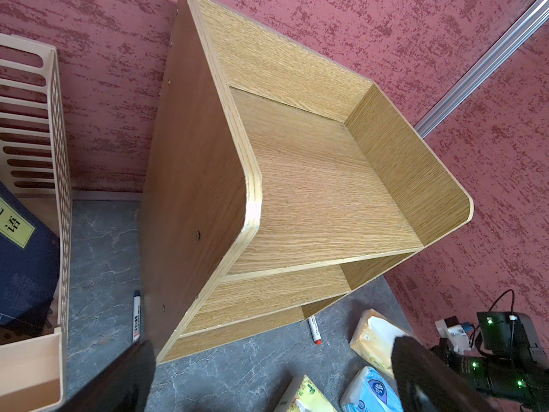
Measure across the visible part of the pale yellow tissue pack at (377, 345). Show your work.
Real size ~ 10.3 cm
Endpoints: (367, 361), (391, 323)
Apparent size = sqrt((391 - 367)**2 + (361 - 323)**2) = 45 px
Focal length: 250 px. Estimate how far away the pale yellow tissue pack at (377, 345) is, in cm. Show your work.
Distance = focal length * real size / apparent size = 250 * 10.3 / 45 = 57.2 cm
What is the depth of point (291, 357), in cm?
50.6
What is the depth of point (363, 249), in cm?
27.9
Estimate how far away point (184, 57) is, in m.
0.235
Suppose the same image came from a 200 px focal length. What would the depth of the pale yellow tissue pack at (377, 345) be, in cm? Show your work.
Distance = focal length * real size / apparent size = 200 * 10.3 / 45 = 45.8 cm
